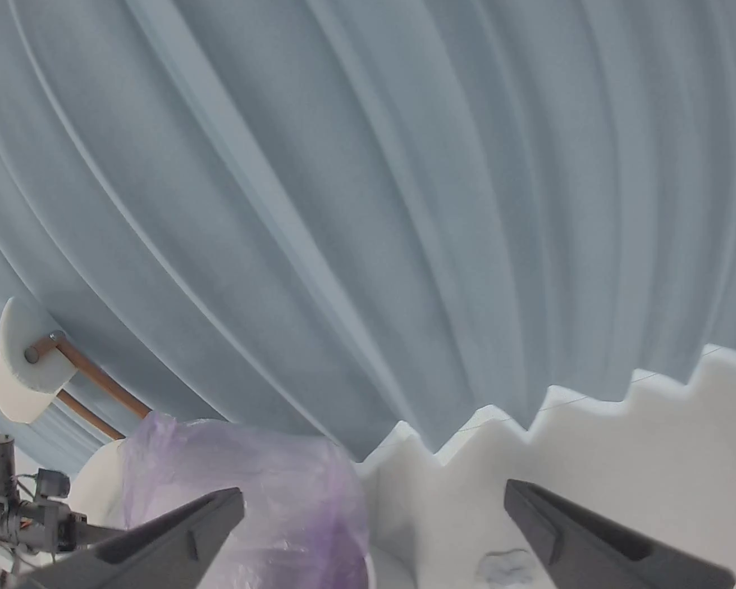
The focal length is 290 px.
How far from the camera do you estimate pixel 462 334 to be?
0.470 metres

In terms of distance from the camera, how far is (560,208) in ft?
1.085

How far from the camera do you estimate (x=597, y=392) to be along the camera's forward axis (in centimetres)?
46.6

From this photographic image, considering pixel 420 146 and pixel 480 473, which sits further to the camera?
pixel 480 473

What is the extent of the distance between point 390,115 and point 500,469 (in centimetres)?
64.2

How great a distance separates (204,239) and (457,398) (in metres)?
0.524

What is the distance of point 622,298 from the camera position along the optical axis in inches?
13.54

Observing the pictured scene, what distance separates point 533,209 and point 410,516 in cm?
61.4

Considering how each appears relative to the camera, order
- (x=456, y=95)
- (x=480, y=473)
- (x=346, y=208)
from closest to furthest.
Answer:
1. (x=456, y=95)
2. (x=346, y=208)
3. (x=480, y=473)

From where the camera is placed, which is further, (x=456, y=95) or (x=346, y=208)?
(x=346, y=208)

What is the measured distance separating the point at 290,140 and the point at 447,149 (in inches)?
6.72

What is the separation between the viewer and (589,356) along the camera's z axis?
17.08 inches

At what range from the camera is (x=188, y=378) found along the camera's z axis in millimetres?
488

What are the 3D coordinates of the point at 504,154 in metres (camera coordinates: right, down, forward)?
(0.151, -0.162, 0.299)

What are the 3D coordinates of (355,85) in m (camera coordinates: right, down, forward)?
(-0.015, -0.245, 0.307)

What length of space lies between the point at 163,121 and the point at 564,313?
2.114ft

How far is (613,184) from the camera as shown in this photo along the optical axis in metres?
0.278

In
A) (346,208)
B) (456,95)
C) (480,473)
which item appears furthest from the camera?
(480,473)

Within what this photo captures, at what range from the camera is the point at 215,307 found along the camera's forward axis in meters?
0.411

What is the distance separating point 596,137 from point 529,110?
0.272ft

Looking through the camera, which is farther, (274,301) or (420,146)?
(274,301)

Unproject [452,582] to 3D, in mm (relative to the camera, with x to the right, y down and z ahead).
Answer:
(154, 512, 349)

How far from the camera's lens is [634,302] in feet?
1.097
